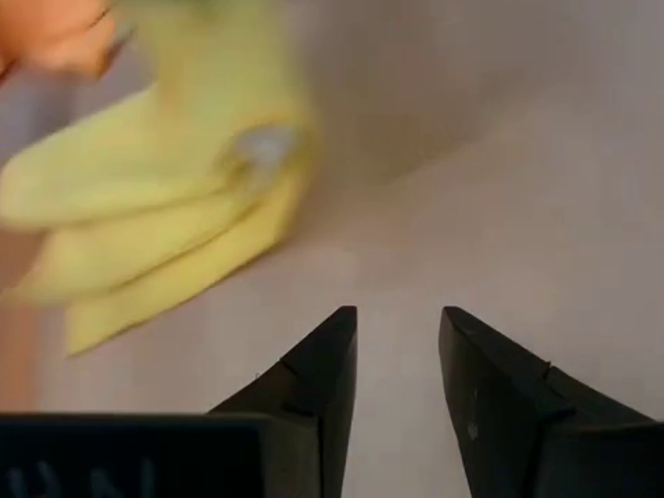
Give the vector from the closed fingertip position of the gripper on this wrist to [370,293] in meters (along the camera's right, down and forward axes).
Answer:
(-0.002, -0.002, 0.069)

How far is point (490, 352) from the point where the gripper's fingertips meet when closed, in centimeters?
3.2

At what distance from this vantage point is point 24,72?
37.9 centimetres

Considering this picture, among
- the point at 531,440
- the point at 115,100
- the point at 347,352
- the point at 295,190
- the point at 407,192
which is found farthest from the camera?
the point at 115,100

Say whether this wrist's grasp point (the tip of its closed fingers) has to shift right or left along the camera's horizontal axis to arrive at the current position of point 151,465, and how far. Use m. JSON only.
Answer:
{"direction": "left", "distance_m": 0.031}

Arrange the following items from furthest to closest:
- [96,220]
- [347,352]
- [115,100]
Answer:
[115,100] > [96,220] > [347,352]

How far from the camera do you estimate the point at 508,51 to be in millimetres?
177

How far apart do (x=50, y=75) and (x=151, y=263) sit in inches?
8.83

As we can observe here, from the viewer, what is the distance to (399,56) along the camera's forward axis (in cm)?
20.3

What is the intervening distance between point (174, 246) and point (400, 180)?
0.12 m

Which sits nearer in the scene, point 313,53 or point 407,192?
point 407,192

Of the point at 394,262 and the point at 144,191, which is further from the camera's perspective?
the point at 144,191

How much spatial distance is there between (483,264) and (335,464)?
104 millimetres

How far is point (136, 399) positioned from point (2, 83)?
327mm

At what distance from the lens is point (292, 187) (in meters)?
0.21

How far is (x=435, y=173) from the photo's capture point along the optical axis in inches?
7.00

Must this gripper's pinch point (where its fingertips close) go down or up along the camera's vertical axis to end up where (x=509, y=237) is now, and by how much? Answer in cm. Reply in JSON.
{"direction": "up", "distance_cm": 2.4}

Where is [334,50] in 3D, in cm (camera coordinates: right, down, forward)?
(0.1, -9.9, 22.3)

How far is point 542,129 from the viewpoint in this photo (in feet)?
0.53

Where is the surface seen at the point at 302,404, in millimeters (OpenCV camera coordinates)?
(-4, 21, 61)

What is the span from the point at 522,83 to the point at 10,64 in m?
0.41

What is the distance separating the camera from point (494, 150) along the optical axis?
0.552 ft

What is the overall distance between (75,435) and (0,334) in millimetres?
310

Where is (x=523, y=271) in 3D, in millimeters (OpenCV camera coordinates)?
(67, 8, 151)

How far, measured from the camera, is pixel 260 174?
216mm

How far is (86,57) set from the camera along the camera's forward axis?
0.32 meters
